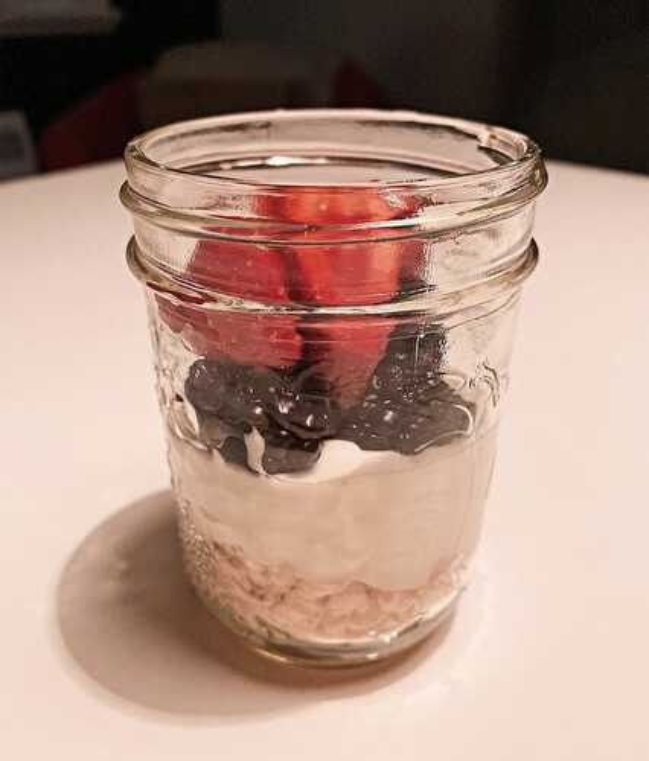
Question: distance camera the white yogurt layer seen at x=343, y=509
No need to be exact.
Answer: 260 millimetres

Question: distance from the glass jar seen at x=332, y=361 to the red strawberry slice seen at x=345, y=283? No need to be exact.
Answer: 15 millimetres

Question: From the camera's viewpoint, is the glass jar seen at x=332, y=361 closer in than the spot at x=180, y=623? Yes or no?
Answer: yes

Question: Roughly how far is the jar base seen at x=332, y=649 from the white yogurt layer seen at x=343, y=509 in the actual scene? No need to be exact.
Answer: 33 millimetres

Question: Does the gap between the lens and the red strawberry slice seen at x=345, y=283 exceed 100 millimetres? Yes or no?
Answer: yes

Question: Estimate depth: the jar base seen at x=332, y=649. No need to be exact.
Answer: 277 millimetres

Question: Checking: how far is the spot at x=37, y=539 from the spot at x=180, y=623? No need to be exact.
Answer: 44 millimetres

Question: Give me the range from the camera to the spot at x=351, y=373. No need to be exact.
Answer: 254 millimetres

